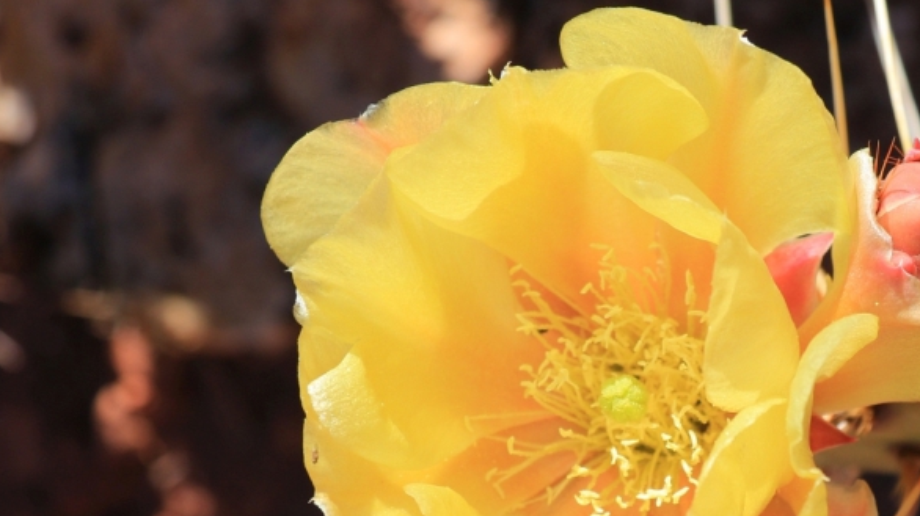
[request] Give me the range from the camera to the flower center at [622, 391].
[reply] roughly 19.6 centimeters
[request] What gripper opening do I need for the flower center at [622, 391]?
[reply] roughly 2.1 centimeters
